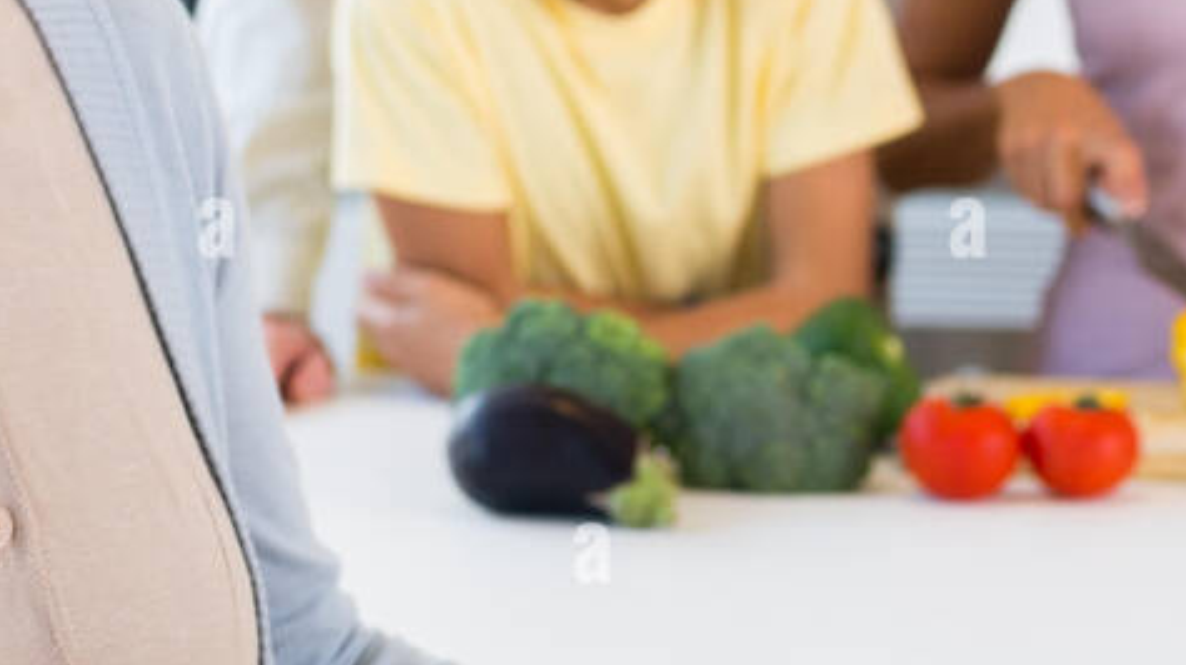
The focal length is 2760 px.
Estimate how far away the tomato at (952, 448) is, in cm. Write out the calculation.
Edge pixels: (897, 448), (1022, 448)
Real size ≈ 6.6 cm
Apparent size = 1022 - 897 = 125 px
Depth = focal length · real size / apparent size = 2760 · 6.6 / 125 = 145.7 cm
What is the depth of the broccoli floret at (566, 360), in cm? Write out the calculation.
Edge pixels: (464, 344), (674, 381)
Real size ≈ 11.2 cm
Apparent size = √((674 - 464)² + (381 - 344)²) = 213 px
Depth = focal length · real size / apparent size = 2760 · 11.2 / 213 = 145.1 cm
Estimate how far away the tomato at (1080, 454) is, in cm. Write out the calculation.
Edge pixels: (1021, 448), (1141, 448)
Real size ≈ 6.3 cm
Apparent size = 1141 - 1021 = 120 px
Depth = focal length · real size / apparent size = 2760 · 6.3 / 120 = 144.9 cm
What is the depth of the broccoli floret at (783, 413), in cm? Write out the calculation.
Edge pixels: (673, 414), (895, 415)
Real size ≈ 11.8 cm
Apparent size = √((895 - 673)² + (415 - 414)²) = 222 px
Depth = focal length · real size / apparent size = 2760 · 11.8 / 222 = 146.7 cm
